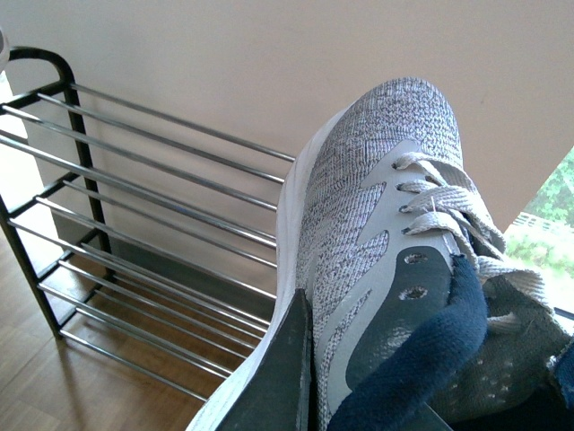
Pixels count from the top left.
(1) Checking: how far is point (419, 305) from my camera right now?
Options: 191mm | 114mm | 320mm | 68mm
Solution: 68mm
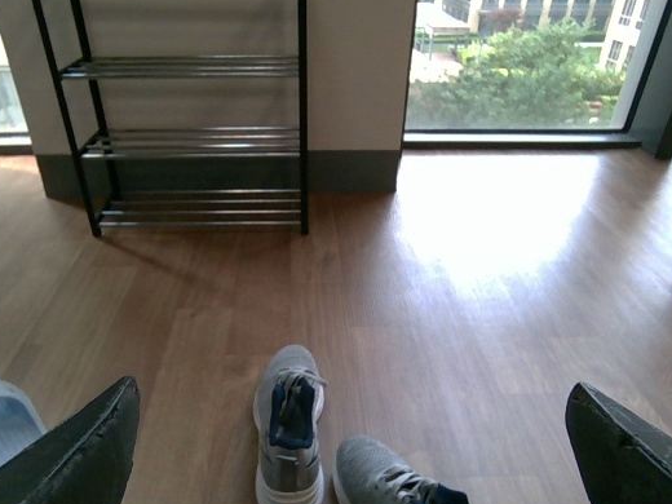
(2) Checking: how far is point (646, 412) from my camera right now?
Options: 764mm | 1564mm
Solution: 764mm
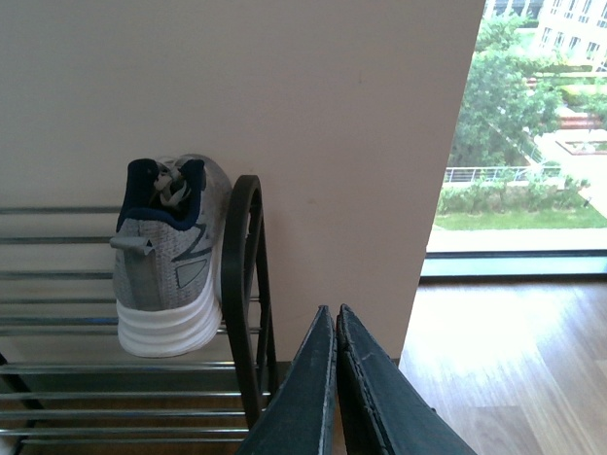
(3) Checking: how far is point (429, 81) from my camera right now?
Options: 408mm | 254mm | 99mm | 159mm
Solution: 408mm
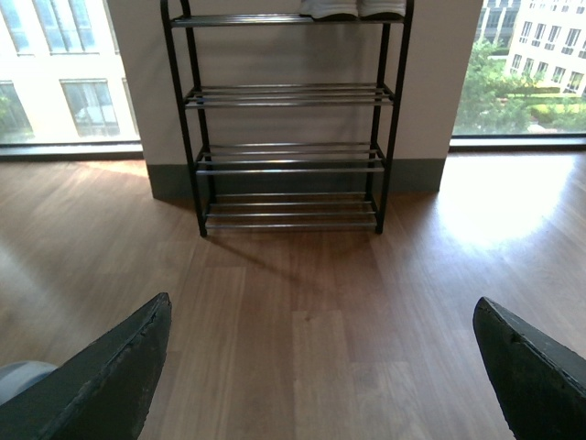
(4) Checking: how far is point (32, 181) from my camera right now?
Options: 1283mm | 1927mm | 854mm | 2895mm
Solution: 1283mm
